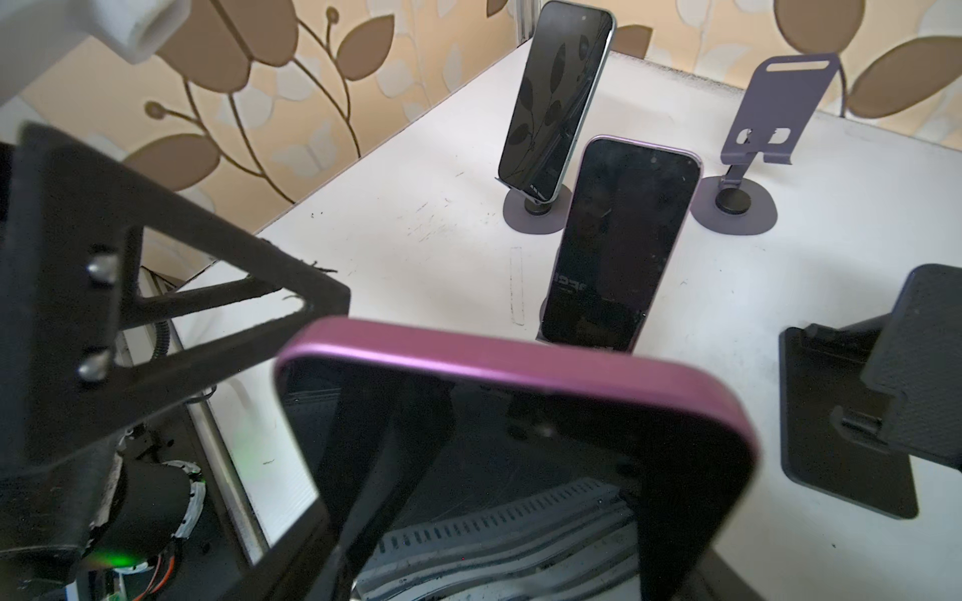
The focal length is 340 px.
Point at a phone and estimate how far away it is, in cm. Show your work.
Location: (636, 184)
Endpoints: (563, 232), (668, 259)
Span in the image = sqrt((668 - 563)^2 + (259 - 232)^2) = 108 px
Physical span ≈ 7.0 cm
Depth = focal length * physical span / span in the image = 340 * 7.0 / 108 = 22.0 cm
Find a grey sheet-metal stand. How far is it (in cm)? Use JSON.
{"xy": [733, 205], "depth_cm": 35.4}
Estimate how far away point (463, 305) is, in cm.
34.5
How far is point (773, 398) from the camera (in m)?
0.264
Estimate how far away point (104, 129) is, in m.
0.351
